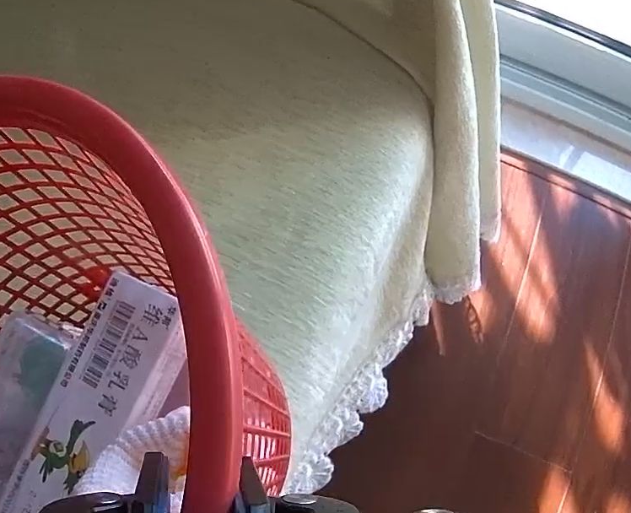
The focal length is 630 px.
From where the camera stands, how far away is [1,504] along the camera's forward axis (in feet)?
0.609

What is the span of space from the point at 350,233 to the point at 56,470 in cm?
25.4

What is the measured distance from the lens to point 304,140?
419 mm

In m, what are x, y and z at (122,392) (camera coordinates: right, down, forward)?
(-0.066, 0.047, 0.208)

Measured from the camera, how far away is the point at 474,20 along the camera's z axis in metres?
0.432

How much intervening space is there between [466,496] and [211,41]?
0.567 m

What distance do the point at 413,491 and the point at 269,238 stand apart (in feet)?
1.475

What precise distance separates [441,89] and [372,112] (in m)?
0.055

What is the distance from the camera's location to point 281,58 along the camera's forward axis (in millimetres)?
446

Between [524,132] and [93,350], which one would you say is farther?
[524,132]

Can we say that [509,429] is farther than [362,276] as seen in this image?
Yes

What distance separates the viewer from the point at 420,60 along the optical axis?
44.3 cm

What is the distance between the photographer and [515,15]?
86.0cm

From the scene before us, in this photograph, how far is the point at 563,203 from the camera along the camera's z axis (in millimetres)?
861

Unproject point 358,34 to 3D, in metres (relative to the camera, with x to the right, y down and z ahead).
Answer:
(0.037, -0.168, 0.461)

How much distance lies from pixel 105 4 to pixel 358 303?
12.33 inches

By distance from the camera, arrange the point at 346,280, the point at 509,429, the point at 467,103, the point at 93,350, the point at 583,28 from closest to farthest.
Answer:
1. the point at 93,350
2. the point at 346,280
3. the point at 467,103
4. the point at 509,429
5. the point at 583,28

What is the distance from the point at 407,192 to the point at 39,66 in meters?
0.292

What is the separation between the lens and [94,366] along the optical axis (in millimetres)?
210

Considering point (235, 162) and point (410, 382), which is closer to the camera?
point (235, 162)

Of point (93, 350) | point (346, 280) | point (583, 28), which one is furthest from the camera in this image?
point (583, 28)

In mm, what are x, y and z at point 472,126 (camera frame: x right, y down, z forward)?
(122, -99, 469)

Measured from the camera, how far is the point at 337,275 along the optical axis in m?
0.395
